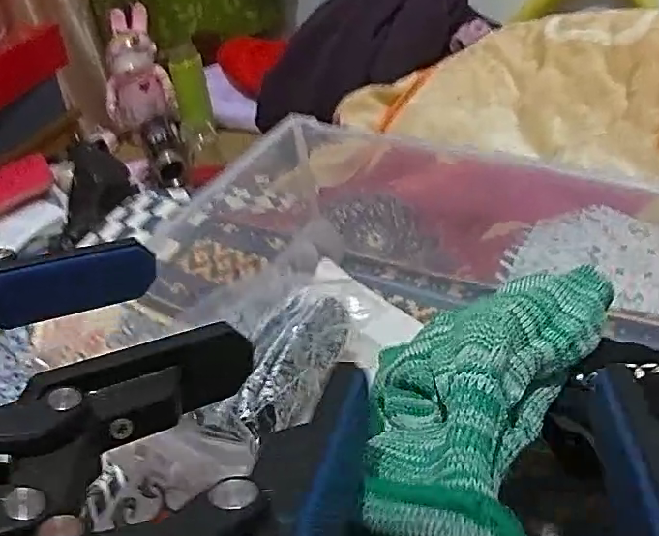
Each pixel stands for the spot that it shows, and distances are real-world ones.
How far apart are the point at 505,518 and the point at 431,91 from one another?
0.690 metres

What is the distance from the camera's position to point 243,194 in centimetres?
25.4

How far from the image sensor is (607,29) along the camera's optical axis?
0.675 metres

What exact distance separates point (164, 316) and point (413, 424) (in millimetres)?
127

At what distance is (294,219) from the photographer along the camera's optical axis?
0.943 ft

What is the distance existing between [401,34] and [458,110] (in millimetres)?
210

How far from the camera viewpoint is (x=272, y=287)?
11.23 inches

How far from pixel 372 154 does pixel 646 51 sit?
0.561 meters

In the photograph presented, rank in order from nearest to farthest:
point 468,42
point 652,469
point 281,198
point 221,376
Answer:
point 652,469, point 221,376, point 281,198, point 468,42

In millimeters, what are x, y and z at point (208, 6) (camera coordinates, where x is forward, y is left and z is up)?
(1518, 362, 699)

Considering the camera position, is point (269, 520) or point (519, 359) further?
point (519, 359)

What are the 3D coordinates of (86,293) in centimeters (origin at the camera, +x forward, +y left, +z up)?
(17.0, 7.4, -0.8)

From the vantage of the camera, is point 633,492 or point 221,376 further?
point 221,376

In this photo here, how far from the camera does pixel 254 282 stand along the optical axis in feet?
0.897

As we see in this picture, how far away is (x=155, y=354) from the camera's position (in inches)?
4.90

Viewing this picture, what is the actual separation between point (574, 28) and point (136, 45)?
2.520 ft

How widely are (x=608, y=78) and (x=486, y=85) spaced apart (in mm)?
154

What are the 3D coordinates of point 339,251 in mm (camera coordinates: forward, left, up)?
(307, -5, 9)

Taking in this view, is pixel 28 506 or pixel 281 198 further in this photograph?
pixel 281 198

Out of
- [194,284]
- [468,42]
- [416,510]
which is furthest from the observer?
[468,42]

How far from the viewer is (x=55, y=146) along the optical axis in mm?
1107

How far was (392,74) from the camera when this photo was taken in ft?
2.604

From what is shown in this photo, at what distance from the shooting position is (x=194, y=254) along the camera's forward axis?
0.779 ft
